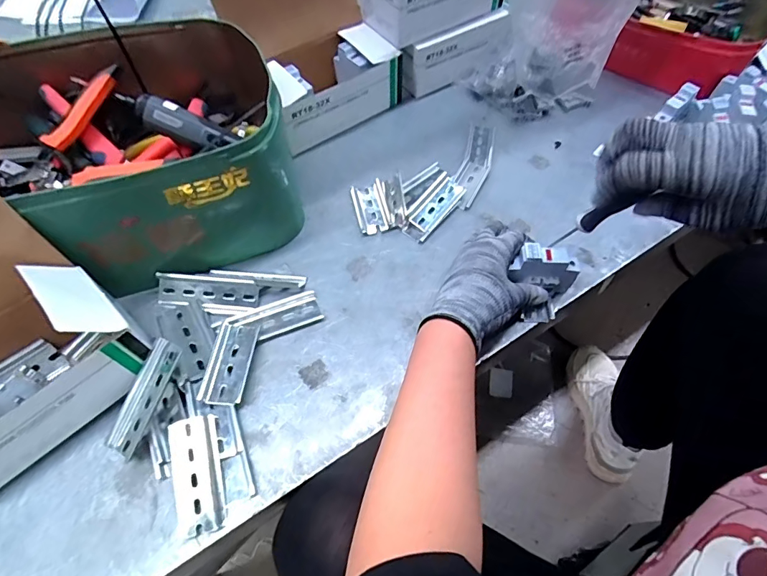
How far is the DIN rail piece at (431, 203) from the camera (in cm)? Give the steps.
Endpoints: (457, 182), (408, 233)
Actual size: about 8.4 cm
Size in pixels = sqrt((457 - 408)^2 + (233 - 182)^2) = 71 px
Focal length: about 430 px
Distance = focal length * actual size / size in pixels = 430 * 8.4 / 71 = 50.9 cm
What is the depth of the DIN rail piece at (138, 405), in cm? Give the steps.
Endpoints: (171, 343), (117, 453)
Actual size: about 10.6 cm
Size in pixels = sqrt((171 - 117)^2 + (453 - 343)^2) = 123 px
Distance = focal length * actual size / size in pixels = 430 * 10.6 / 123 = 37.1 cm
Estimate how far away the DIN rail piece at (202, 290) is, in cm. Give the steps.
Endpoints: (157, 286), (260, 293)
Actual size: about 10.3 cm
Size in pixels = sqrt((260 - 157)^2 + (293 - 286)^2) = 103 px
Distance = focal length * actual size / size in pixels = 430 * 10.3 / 103 = 43.0 cm
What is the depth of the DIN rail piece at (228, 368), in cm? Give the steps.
Endpoints: (241, 322), (216, 405)
Actual size: about 8.2 cm
Size in pixels = sqrt((241 - 216)^2 + (405 - 322)^2) = 87 px
Distance = focal length * actual size / size in pixels = 430 * 8.2 / 87 = 40.5 cm
